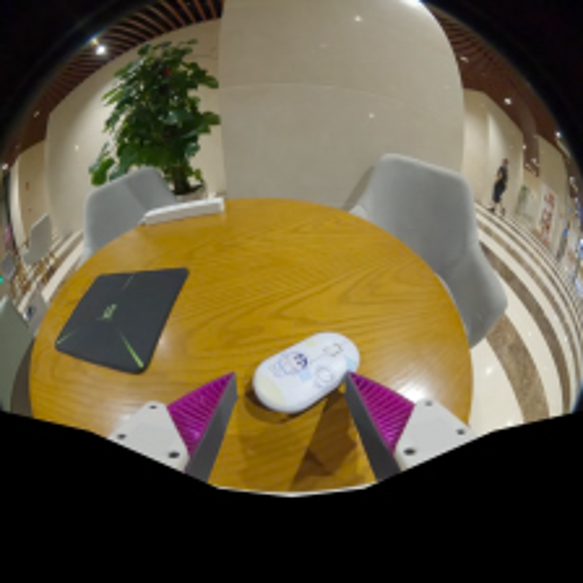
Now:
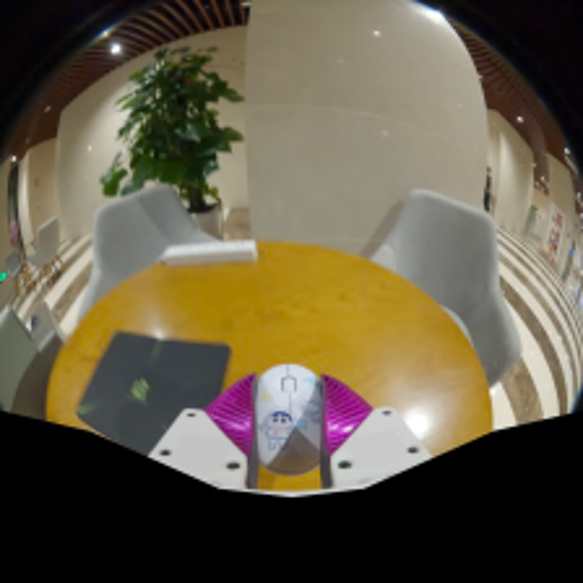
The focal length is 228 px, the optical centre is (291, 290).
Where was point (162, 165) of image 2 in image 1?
[147, 150]
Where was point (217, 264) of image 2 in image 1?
[189, 218]
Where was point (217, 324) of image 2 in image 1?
[181, 256]
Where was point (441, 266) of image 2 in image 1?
[416, 226]
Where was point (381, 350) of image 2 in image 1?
[327, 266]
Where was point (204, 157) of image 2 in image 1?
[185, 139]
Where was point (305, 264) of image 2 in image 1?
[267, 211]
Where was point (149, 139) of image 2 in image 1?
[134, 128]
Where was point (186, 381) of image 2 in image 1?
[147, 298]
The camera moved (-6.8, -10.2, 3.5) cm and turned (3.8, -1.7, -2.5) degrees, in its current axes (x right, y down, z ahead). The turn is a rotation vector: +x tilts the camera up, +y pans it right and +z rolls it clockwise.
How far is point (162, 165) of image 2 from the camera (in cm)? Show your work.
Match in image 1: (147, 150)
Lens distortion: too large to triangulate
Depth by eye ≈ 108.9 cm
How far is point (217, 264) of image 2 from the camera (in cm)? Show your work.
Match in image 1: (189, 218)
Lens distortion: too large to triangulate
Depth by eye ≈ 51.8 cm
